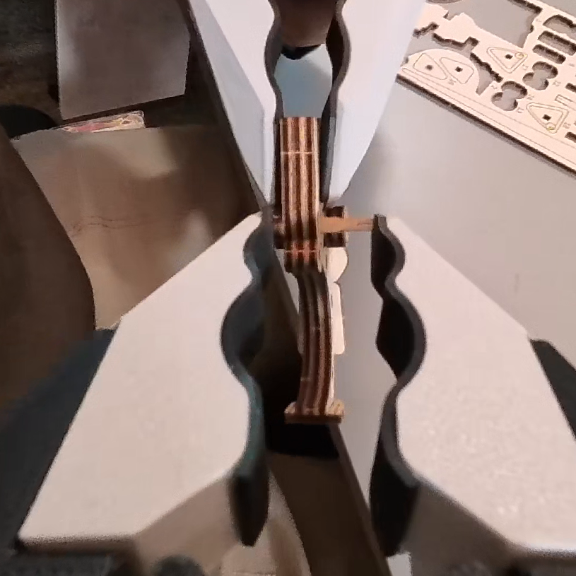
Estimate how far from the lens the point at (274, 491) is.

approx. 24.8 cm

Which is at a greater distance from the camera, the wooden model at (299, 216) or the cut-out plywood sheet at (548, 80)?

the cut-out plywood sheet

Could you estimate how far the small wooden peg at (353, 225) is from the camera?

approx. 15.3 cm

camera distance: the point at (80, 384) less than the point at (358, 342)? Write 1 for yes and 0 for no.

1

